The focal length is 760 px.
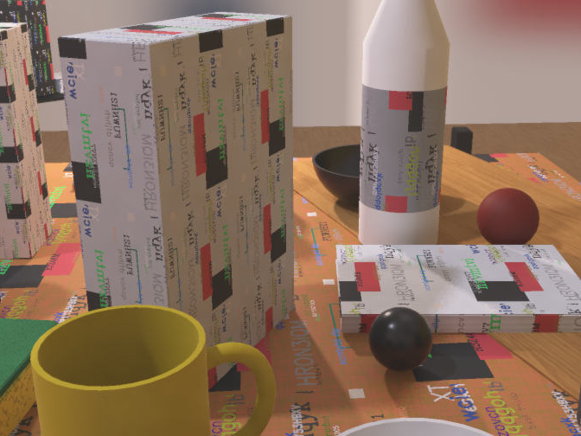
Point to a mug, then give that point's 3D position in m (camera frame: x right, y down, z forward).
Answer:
(132, 358), at (-0.083, 0.074, 0.404)

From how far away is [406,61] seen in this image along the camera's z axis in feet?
2.071

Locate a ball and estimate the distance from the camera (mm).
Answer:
(507, 217), 668 mm

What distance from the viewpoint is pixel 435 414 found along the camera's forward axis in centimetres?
46.0

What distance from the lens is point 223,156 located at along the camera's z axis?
1.517 feet

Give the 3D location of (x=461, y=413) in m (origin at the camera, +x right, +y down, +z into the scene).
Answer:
(0.105, 0.120, 0.461)

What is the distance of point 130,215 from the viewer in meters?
0.422

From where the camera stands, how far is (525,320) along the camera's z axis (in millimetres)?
547

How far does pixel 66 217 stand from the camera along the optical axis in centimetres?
79.6

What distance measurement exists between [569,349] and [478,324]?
0.065 meters

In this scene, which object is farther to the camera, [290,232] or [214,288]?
[290,232]

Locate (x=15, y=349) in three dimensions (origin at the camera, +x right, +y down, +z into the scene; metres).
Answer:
(-0.169, 0.081, 0.475)

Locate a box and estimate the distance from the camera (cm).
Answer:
(186,169), 42.7 cm

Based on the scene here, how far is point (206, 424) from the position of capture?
36.7 centimetres

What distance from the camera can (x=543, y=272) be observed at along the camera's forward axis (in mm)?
615

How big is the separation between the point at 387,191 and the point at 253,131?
21.5 cm

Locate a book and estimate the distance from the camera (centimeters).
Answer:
(462,287), 58.9 centimeters

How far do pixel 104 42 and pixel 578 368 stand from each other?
365mm

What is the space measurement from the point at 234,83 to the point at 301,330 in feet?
0.650
